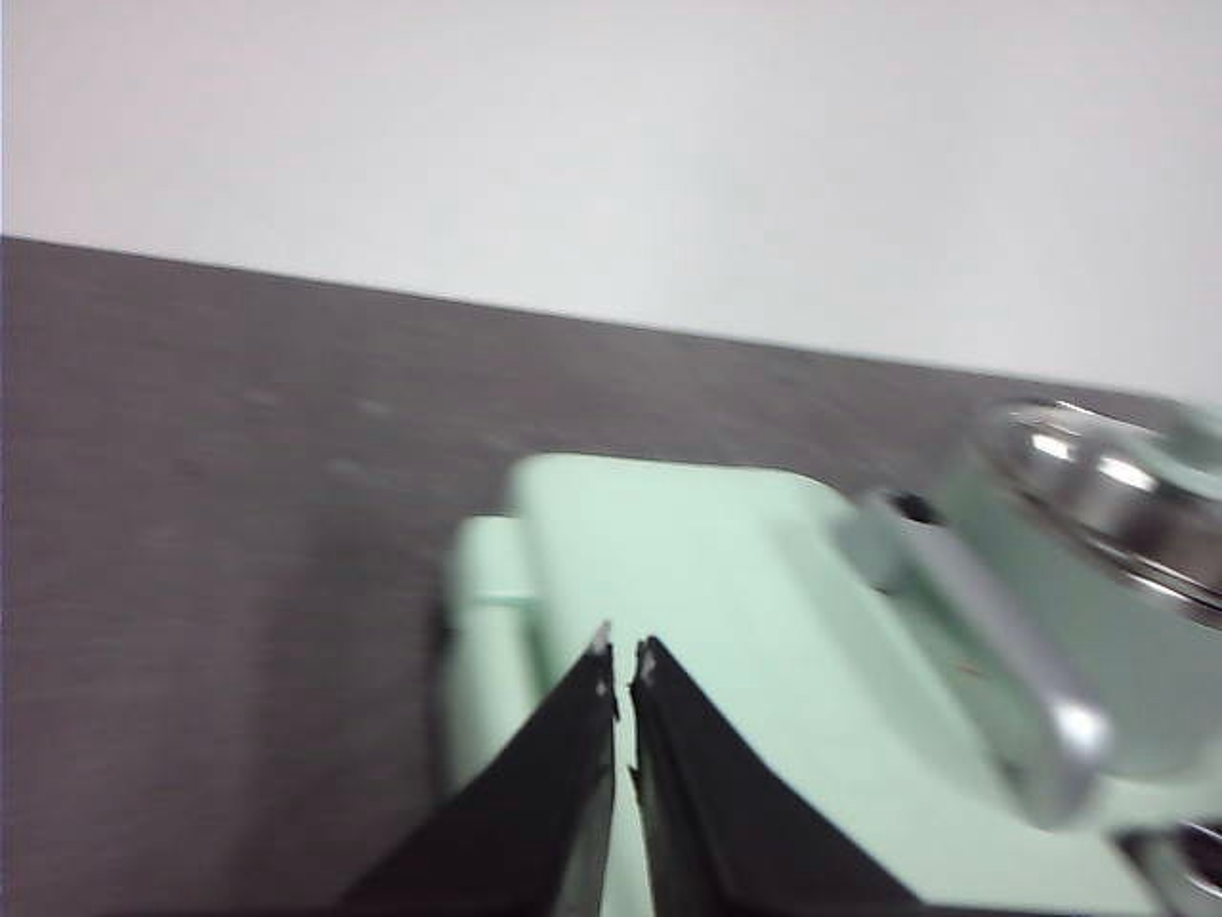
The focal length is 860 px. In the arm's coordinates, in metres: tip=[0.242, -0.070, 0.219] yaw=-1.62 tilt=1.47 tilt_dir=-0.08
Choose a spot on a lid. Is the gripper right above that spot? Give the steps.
Lid: at (1135, 491)
Spot straight below the gripper: below the image
Error right in the image ≈ 0.226 m
Error up in the image ≈ 0.220 m
Image right, in the arm's axes = (cos(yaw), sin(yaw)) = (cos(-1.62), sin(-1.62)) = (-0.049, -0.999)
Image up, in the arm's axes = (-sin(yaw), cos(yaw)) = (0.999, -0.049)
Move = error right * image right + error up * image up = 0.226 * (-0.049, -0.999) + 0.220 * (0.999, -0.049) = (0.209, -0.237) m
Goal = tip + move = (0.242, -0.070) + (0.209, -0.237) = (0.451, -0.307) m
Length of the move = sqrt(0.209^2 + (-0.237)^2) = 0.316 m
Lined up (within 0.02 m)? 0.316 >= 0.02, so no
